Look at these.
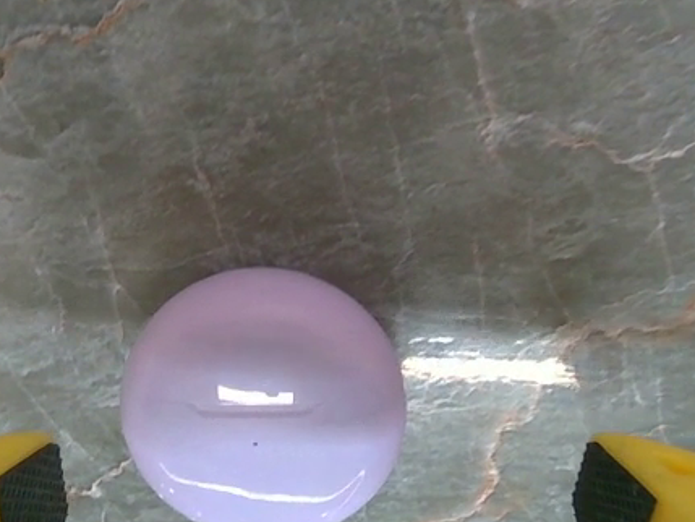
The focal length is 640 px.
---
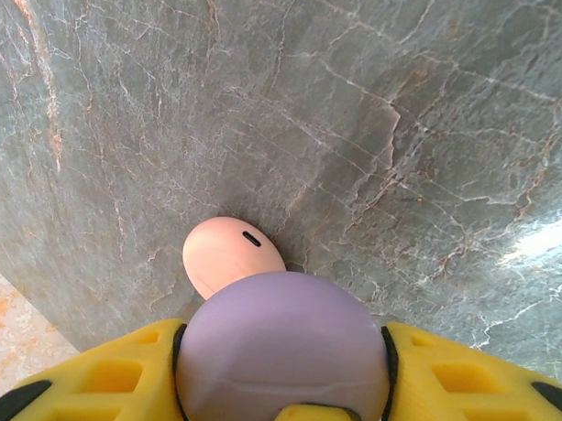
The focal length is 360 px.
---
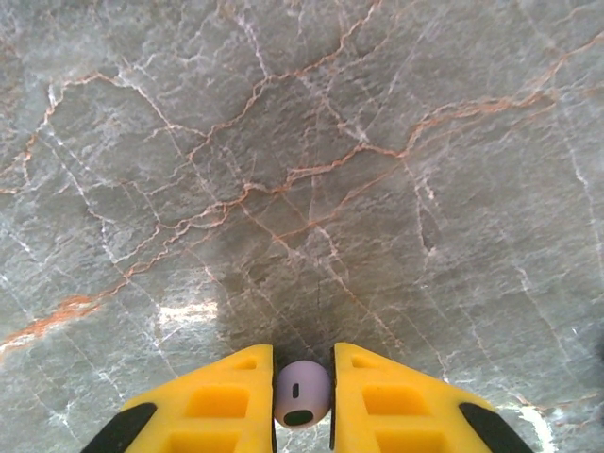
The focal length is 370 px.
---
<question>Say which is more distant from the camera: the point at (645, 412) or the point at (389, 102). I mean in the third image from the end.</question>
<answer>The point at (645, 412)</answer>
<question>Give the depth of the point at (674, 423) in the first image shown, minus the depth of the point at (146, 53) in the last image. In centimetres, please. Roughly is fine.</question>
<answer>5 cm</answer>
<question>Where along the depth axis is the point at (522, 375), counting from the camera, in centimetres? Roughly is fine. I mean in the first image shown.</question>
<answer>Approximately 12 cm</answer>
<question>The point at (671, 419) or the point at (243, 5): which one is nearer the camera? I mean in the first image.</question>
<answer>The point at (243, 5)</answer>
